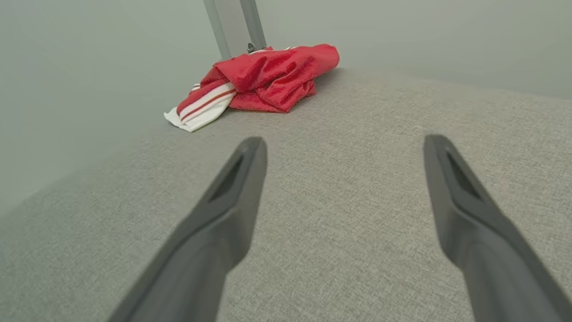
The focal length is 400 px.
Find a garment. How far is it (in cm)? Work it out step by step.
Location: (261, 80)
Opposite edges: (245, 54), (256, 110)
Span in pixels = sqrt((256 - 245)^2 + (110 - 54)^2) = 57 px
True span: about 6.7 cm
Depth = focal length * true span / span in pixels = 400 * 6.7 / 57 = 47.0 cm
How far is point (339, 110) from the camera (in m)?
0.414
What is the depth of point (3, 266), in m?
0.313
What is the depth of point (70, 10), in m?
0.749
